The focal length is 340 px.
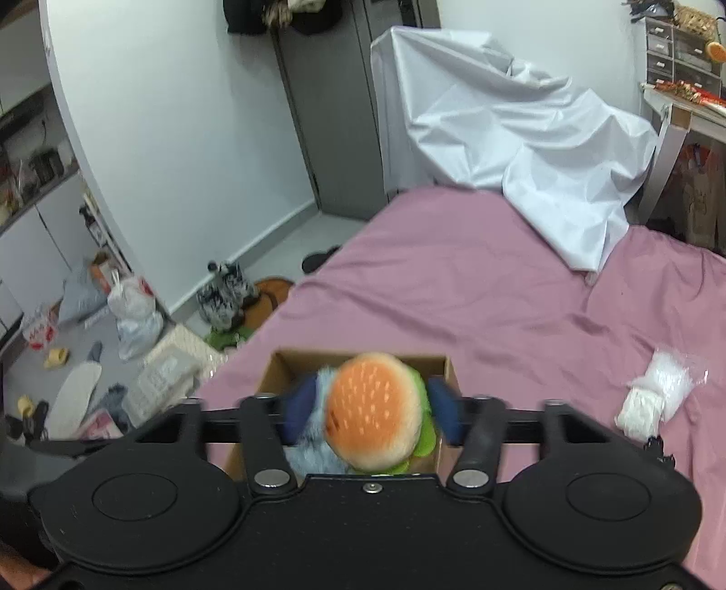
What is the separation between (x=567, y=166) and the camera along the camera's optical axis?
22.75 inches

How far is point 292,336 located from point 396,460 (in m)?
0.34

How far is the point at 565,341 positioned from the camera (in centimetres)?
33.8

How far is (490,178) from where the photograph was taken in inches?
23.72

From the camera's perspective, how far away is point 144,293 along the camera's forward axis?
1.15 meters

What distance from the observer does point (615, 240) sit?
16.67 inches

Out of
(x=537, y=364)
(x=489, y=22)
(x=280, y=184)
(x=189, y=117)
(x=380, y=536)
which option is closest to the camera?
(x=380, y=536)

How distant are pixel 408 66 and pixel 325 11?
642 millimetres

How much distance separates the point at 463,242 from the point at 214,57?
1.28 m

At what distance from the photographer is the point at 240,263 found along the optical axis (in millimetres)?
1433

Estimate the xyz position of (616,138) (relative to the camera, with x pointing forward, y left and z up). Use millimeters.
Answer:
(493, -493, 326)

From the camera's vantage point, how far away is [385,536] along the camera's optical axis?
4.4cm

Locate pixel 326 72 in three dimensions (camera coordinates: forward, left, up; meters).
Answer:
(1.181, 0.194, 0.948)

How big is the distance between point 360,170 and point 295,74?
0.56m

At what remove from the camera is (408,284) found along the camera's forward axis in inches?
18.34

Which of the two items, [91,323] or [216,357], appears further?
[91,323]

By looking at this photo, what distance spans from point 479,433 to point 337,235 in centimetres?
152.1

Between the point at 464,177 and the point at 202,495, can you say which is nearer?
the point at 202,495

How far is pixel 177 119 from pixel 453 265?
119.9 centimetres

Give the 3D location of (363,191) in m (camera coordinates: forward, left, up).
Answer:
(1.506, 0.042, 0.496)

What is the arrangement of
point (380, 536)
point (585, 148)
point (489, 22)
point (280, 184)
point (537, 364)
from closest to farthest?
1. point (380, 536)
2. point (537, 364)
3. point (585, 148)
4. point (489, 22)
5. point (280, 184)

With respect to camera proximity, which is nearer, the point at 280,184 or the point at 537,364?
the point at 537,364

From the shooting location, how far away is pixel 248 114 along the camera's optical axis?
1248 mm
